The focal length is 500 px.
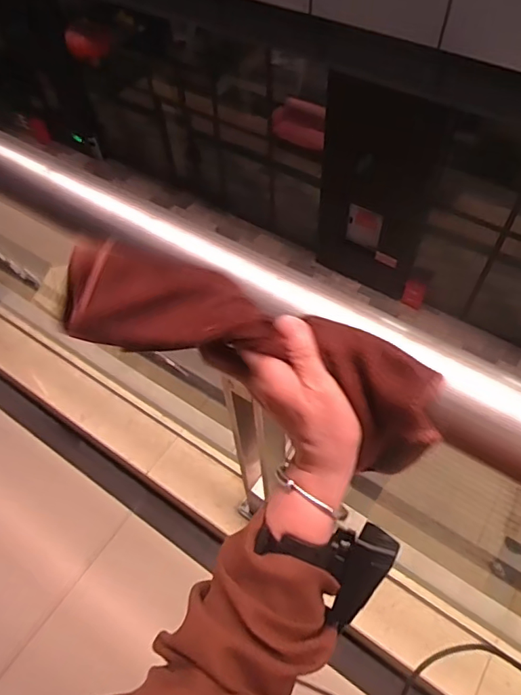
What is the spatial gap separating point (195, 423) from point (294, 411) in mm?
1061

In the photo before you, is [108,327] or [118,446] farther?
[118,446]

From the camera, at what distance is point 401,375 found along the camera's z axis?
314mm

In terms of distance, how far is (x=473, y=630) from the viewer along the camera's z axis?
40.88 inches

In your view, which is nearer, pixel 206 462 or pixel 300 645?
pixel 300 645

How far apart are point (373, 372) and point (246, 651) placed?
0.661 feet

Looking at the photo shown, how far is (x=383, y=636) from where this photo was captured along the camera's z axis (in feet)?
3.47

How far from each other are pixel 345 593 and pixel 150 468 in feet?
3.18

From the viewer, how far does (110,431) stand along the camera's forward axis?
4.324ft

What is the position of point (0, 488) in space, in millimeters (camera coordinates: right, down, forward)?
(-481, 261, 932)

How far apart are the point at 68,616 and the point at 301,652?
3.686 ft

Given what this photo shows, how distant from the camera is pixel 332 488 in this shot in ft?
1.13

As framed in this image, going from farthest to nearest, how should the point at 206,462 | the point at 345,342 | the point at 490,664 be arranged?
the point at 206,462 → the point at 490,664 → the point at 345,342

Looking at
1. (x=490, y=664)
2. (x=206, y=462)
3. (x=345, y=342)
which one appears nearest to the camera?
(x=345, y=342)

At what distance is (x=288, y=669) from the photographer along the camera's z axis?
1.093 feet

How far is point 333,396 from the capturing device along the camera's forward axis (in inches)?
12.94

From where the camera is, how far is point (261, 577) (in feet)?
1.10

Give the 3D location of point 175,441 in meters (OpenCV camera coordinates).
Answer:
(-0.217, 0.241, 1.288)

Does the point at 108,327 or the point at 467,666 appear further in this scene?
the point at 467,666

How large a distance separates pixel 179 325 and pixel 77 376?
1.24 meters

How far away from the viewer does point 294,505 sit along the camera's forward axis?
0.35 m

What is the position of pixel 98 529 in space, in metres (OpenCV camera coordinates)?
(-0.392, 0.441, 1.217)

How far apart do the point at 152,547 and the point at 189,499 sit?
251 mm
